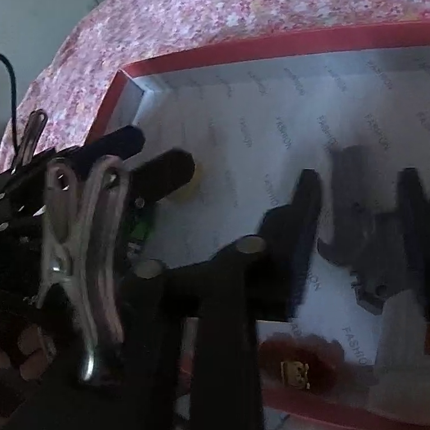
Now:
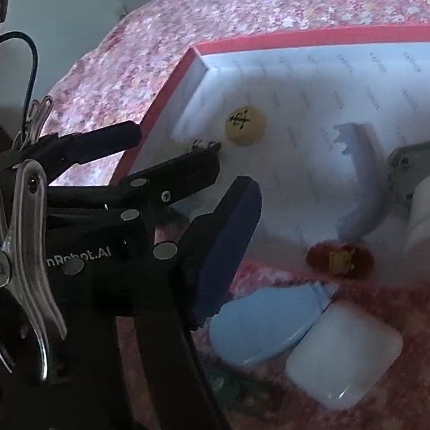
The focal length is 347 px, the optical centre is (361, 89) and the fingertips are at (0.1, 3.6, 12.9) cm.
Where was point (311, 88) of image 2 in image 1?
[254, 117]
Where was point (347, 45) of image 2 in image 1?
[299, 55]
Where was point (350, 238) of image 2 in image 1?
[309, 333]
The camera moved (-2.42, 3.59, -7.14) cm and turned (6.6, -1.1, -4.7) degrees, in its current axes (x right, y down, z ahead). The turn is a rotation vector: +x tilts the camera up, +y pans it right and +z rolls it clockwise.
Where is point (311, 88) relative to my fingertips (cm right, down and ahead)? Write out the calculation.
Same point in image 1: (254, 117)
Lens distortion: small
Corrected for the turn = (254, 117) rotated by (-6.6, 1.1, 4.7) degrees = (256, 149)
Parallax in y = 149 - 88 = 61 px
Pixels from centre = 149 - 89 = 60 px
Depth = (focal length · move down - pixels from centre · move ahead) / parallax = (347 · 3.59 - 60 · (-7.14)) / 61 = (1245.73 - (-428.4)) / 61 = 1674.13 / 61 = 27.4 cm
Right of the camera = (x - centre x) · depth / focal length = (311 - 361) · 27.4 / 347 = -3.9 cm
Down from the camera = (y - centre y) · depth / focal length = (88 - 89) · 27.4 / 347 = -0.1 cm
Offset = (right, down, depth) - fingertips = (-3.9, -0.1, 27.4) - (0.1, 3.6, 12.9) = (-4.0, -3.7, 14.5) cm
Is that point where the fingertips would close? no
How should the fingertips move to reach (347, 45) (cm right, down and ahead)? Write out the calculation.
Same point in image 1: (299, 55)
Lens distortion: small
Corrected for the turn = (299, 55) rotated by (-6.6, 1.1, 4.7) degrees = (308, 90)
Parallax in y = 90 - 45 = 45 px
Pixels from centre = 90 - 89 = 1 px
Depth = (focal length · move down - pixels from centre · move ahead) / parallax = (347 · 3.59 - 1 · (-7.14)) / 45 = (1245.73 - (-7.14)) / 45 = 1252.87 / 45 = 27.8 cm
Right of the camera = (x - centre x) · depth / focal length = (347 - 361) · 27.8 / 347 = -1.1 cm
Down from the camera = (y - centre y) · depth / focal length = (45 - 89) · 27.8 / 347 = -3.5 cm
Offset = (right, down, depth) - fingertips = (-1.1, -3.5, 27.8) - (0.1, 3.6, 12.9) = (-1.2, -7.1, 14.9) cm
Is that point where the fingertips would close? no
